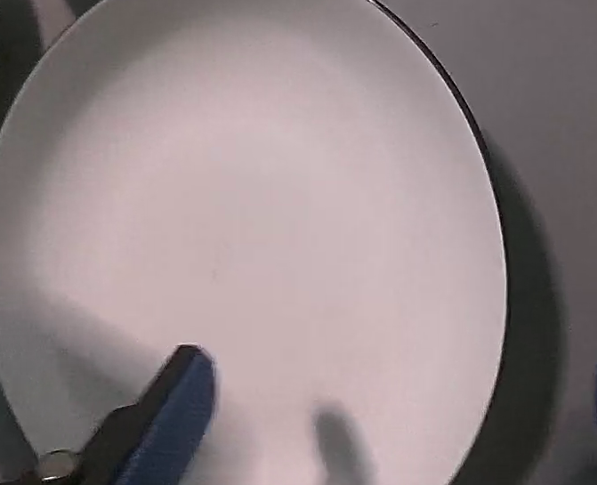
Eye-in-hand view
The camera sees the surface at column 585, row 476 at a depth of 13.7 cm.
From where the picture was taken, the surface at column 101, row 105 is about 17.7 cm away.
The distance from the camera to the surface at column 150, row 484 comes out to 8.4 cm.
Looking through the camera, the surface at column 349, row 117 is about 15.4 cm away.
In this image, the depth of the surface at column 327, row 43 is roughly 14.9 cm.
